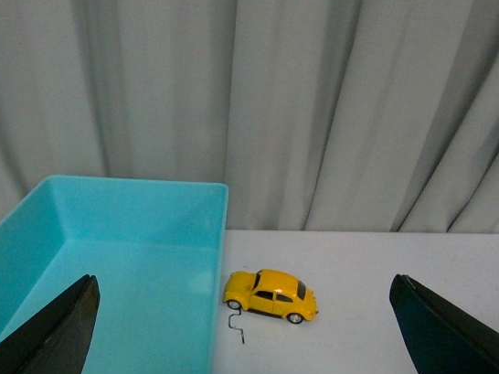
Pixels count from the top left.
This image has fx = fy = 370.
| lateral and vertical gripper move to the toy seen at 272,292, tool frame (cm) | 6.3 to the right, then 21.3 down |
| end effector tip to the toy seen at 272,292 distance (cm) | 30.9 |
